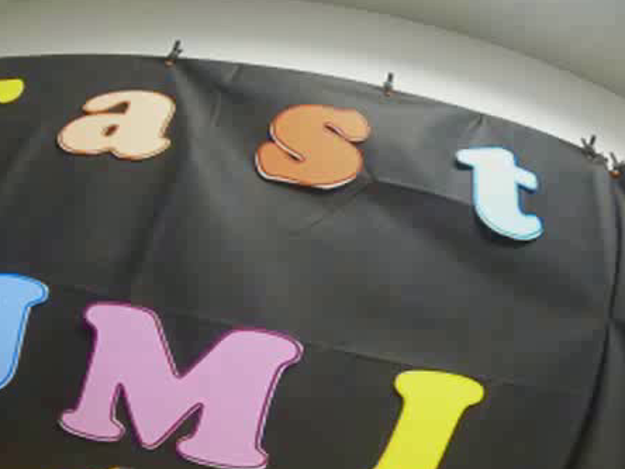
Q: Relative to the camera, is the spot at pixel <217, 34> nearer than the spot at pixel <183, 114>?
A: no
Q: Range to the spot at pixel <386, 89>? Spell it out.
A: nine hundred thirty-six millimetres
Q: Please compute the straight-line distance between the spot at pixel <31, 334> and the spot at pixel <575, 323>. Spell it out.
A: one thousand eighty-five millimetres
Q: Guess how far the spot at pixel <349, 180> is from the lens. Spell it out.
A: eight hundred eight millimetres
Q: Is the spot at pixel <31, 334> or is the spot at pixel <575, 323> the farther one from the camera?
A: the spot at pixel <575, 323>
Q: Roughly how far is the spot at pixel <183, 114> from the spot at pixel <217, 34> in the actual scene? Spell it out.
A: four hundred seven millimetres
